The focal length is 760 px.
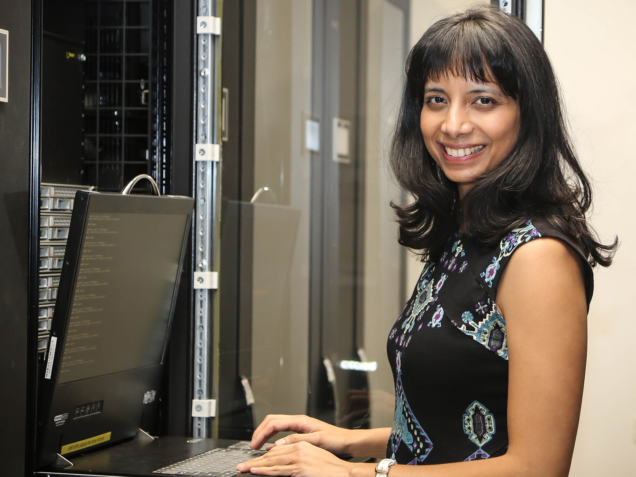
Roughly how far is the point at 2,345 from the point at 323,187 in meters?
1.12

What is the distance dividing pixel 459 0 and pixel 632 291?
2.85ft

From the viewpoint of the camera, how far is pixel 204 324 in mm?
2052

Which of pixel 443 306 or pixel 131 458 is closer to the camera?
pixel 443 306

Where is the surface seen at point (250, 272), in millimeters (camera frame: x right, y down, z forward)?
(-193, 98, 2161)

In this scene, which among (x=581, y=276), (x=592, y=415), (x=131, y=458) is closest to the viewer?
(x=581, y=276)

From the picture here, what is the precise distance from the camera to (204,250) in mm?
2059

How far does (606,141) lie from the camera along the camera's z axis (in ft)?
6.38

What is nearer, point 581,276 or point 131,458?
point 581,276

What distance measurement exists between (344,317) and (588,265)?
1.20 meters

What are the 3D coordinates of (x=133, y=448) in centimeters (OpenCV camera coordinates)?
(-43, 49, 176)

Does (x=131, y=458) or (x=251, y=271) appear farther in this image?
(x=251, y=271)

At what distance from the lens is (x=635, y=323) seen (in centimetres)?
194

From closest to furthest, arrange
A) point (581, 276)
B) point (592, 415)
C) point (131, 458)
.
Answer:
point (581, 276) → point (131, 458) → point (592, 415)

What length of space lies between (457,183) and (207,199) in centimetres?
81

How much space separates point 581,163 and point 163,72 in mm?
1124

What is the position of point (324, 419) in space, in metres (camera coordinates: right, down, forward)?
(0.02, 0.53, 2.23)

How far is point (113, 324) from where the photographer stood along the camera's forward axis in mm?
1687

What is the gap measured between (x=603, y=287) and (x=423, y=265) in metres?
0.49

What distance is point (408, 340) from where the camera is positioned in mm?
1292

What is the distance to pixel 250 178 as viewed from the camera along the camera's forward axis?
7.07ft

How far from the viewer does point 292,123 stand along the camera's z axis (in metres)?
2.25

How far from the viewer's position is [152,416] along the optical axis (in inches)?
75.6
